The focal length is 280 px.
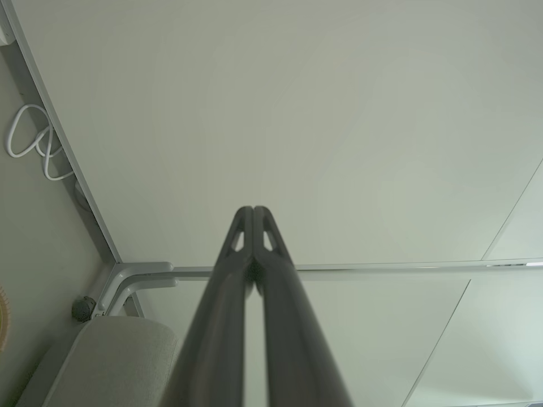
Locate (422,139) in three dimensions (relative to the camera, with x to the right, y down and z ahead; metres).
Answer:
(0.354, -0.150, 0.649)

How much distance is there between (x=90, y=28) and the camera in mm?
496

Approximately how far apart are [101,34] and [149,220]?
18.50 inches

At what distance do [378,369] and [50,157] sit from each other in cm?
146.3

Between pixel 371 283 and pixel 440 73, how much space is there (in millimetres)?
637

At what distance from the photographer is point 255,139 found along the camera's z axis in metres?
0.64

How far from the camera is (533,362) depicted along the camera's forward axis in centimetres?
122.4

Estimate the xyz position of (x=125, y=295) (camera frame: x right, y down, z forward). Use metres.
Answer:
(-0.486, 0.308, 0.909)

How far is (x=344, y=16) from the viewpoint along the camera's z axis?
50.4cm

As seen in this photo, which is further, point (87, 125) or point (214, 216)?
point (214, 216)

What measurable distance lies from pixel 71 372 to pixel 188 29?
0.72 metres

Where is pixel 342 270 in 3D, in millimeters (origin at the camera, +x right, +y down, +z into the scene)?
(227, 214, 899)

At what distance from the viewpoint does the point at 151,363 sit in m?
0.57

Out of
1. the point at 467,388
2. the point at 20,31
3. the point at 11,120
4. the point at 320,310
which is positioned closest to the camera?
the point at 20,31

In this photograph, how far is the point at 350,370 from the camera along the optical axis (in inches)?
49.02

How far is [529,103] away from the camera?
598mm

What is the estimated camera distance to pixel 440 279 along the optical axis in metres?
0.90

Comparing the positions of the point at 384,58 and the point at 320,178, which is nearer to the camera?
the point at 384,58

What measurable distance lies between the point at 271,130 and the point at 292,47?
0.18 metres

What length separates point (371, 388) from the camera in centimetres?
136.1

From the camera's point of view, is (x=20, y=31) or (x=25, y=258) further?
(x=25, y=258)

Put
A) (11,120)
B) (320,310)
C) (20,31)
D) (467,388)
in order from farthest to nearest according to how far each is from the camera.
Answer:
(467,388) > (320,310) > (11,120) > (20,31)

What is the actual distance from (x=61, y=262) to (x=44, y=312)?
0.420ft
